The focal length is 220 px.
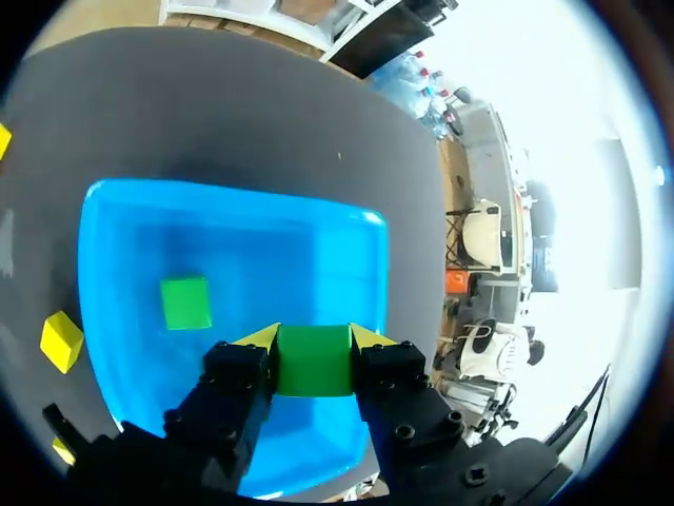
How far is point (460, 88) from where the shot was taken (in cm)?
137.8

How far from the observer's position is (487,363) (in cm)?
109.0

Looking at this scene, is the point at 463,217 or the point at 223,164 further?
the point at 463,217

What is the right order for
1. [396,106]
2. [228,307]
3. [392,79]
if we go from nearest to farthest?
[228,307] → [396,106] → [392,79]

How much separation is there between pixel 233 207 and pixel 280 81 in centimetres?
17.4

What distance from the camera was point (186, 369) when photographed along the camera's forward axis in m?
0.13

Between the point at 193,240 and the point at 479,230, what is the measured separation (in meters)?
1.63

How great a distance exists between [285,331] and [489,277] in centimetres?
236.6

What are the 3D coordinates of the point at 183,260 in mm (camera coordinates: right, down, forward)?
(-96, 10, 132)

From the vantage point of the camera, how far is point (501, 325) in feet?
3.85

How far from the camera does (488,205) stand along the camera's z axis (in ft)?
4.02

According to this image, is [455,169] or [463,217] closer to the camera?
[463,217]

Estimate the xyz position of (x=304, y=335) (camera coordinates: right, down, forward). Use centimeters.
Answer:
(-0.8, 4.0, 9.4)

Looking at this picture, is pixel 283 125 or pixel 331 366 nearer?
pixel 331 366

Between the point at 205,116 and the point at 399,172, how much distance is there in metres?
0.23

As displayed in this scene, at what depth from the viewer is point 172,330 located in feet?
0.41

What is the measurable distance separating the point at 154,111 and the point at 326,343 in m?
0.21

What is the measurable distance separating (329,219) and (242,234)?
0.07 metres

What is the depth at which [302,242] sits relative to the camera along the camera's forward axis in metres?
0.18

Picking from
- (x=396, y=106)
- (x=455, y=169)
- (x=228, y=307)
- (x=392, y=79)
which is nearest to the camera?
(x=228, y=307)

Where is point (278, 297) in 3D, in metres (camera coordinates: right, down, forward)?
(-0.035, 0.041, 0.169)

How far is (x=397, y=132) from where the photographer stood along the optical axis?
26.8 cm

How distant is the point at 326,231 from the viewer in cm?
17.7
